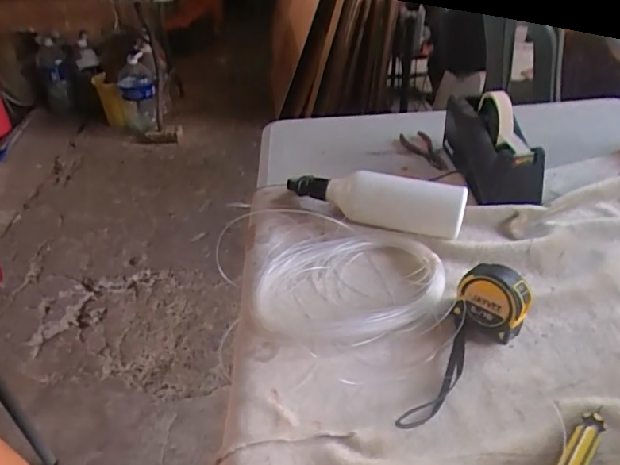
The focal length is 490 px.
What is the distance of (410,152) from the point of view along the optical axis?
79.5cm

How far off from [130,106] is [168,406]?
1.852 metres

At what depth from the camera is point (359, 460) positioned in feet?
1.287

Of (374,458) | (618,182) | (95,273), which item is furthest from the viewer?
(95,273)

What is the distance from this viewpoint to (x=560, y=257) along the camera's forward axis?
57.7 centimetres

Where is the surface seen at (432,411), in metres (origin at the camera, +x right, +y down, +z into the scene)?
(0.106, 0.155, 0.421)

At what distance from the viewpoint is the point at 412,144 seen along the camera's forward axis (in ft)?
2.640

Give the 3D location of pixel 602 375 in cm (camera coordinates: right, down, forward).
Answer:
(27.1, 13.2, 44.9)

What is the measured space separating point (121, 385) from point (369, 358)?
3.675 ft

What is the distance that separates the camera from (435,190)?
23.17 inches

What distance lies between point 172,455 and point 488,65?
4.784 feet

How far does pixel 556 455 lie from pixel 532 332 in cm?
14.0

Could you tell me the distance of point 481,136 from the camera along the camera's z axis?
25.45 inches

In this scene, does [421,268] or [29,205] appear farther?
[29,205]

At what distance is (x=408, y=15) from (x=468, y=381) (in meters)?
1.699

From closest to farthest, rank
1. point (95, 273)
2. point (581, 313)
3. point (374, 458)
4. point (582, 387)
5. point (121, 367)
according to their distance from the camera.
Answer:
point (374, 458), point (582, 387), point (581, 313), point (121, 367), point (95, 273)

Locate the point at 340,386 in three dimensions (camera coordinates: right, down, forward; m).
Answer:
(0.028, 0.142, 0.446)

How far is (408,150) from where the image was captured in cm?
79.9

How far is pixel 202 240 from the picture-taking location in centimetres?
183.0

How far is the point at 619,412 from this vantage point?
0.417 m

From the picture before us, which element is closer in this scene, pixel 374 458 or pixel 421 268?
pixel 374 458

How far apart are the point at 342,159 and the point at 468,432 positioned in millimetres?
519

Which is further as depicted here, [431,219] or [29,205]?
[29,205]
